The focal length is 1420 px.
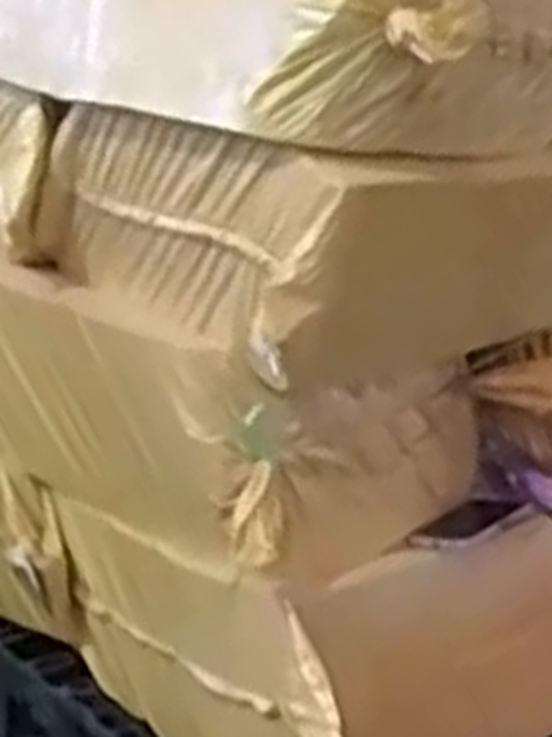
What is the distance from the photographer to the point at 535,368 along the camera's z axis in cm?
166.0

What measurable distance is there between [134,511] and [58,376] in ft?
0.577

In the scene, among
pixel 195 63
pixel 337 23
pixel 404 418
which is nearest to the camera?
pixel 337 23

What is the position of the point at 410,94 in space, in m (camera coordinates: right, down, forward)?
(0.124, -0.253, 1.298)

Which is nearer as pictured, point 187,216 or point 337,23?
point 337,23

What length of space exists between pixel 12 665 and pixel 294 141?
82.8 cm

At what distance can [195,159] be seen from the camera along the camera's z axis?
55.65 inches

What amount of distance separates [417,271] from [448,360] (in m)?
0.175

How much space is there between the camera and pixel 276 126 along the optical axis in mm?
1299

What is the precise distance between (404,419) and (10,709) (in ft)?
2.010

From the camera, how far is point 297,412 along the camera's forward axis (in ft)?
4.750

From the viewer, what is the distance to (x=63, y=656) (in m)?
1.747

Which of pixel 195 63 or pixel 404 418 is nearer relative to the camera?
pixel 195 63

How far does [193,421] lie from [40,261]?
31.1 cm

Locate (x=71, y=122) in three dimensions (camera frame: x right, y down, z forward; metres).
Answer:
(-0.221, -0.264, 1.530)

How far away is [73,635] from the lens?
173.6 centimetres

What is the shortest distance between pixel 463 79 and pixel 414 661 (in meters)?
0.583

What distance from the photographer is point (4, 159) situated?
1.617 metres

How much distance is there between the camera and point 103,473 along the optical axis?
1663mm

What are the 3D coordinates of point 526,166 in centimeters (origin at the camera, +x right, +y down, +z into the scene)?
(25.5, -20.4, 142.6)

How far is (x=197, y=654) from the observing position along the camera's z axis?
1.626 meters

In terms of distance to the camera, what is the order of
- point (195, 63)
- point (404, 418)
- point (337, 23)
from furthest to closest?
1. point (404, 418)
2. point (195, 63)
3. point (337, 23)
